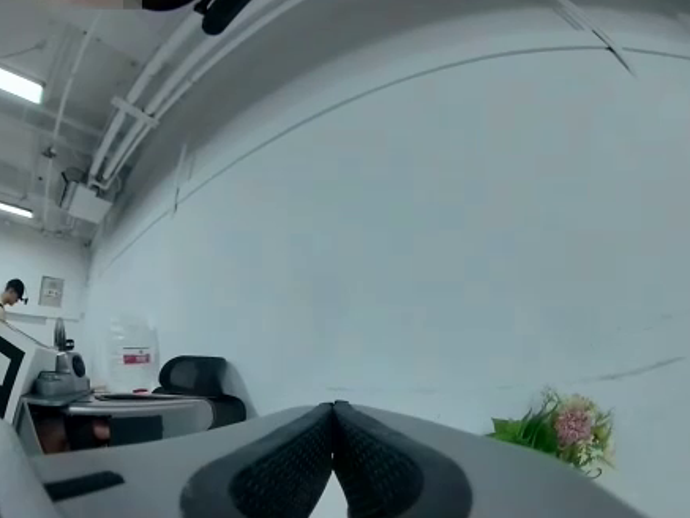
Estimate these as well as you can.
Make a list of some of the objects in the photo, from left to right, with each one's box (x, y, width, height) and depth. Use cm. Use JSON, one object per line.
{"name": "clear plastic bag", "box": [107, 314, 52, 79], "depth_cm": 109.5}
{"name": "black office chair", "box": [153, 355, 93, 75], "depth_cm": 83.7}

